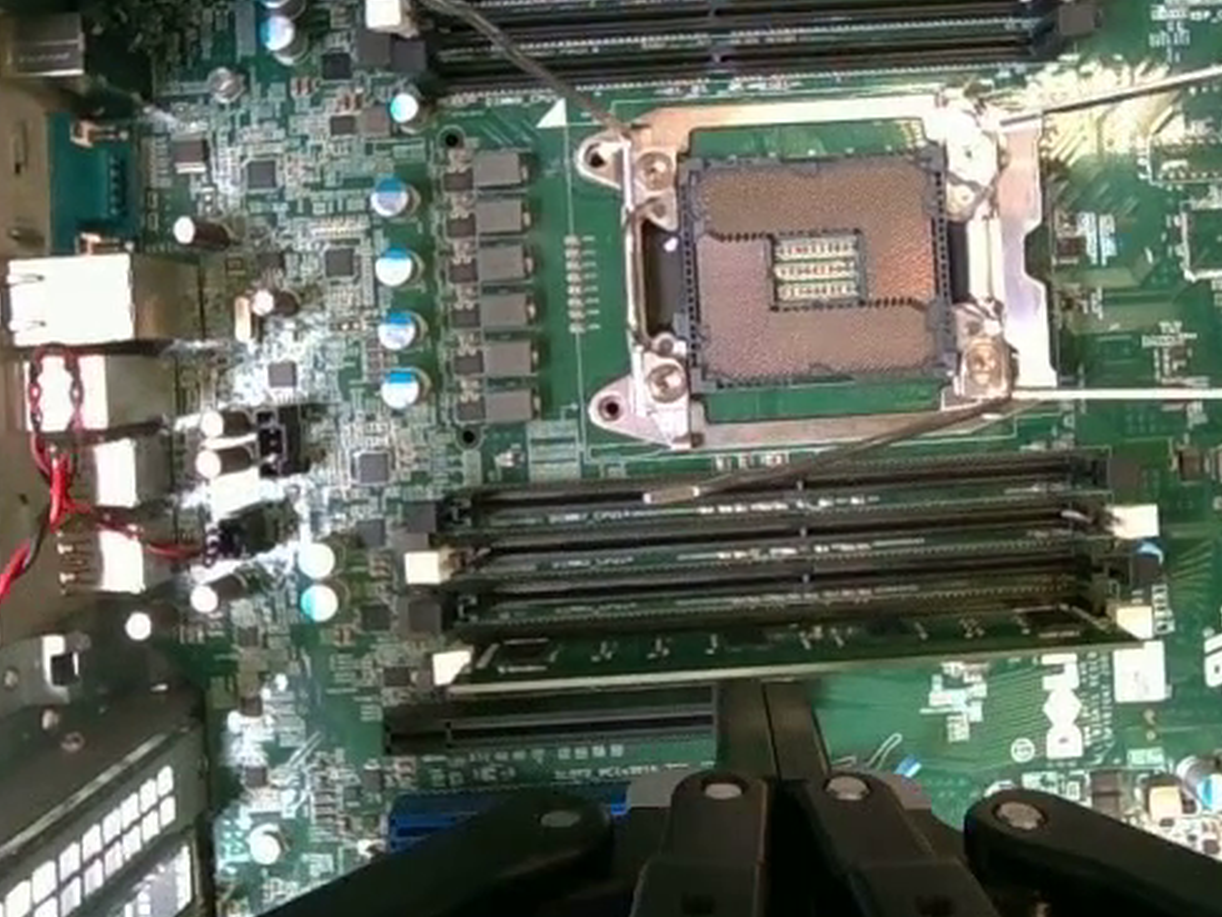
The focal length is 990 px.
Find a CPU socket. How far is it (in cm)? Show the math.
Location: (872, 264)
Endpoints: (624, 282), (1024, 257)
Size in pixels = √((1024 - 624)² + (282 - 257)²) = 401 px
True size ≈ 8.6 cm
Distance = focal length × true size / size in pixels = 990 × 8.6 / 401 = 21.2 cm
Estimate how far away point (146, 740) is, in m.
0.200
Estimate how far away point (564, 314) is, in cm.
22.1
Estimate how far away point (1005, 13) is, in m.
0.221
